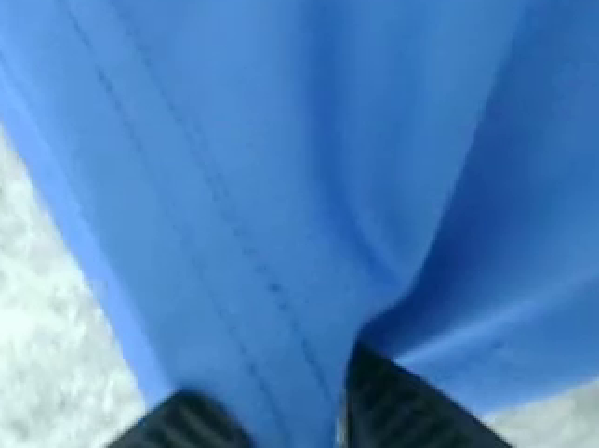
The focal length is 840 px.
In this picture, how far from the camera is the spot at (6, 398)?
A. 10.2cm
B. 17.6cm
B.
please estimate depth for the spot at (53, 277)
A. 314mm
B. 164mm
B.
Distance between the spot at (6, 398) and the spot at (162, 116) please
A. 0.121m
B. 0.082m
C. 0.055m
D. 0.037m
B.
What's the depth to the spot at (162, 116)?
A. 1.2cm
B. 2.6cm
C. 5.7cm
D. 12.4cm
D.
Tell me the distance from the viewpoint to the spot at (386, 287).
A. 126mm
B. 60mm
A.
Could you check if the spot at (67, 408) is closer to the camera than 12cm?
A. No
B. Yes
A.
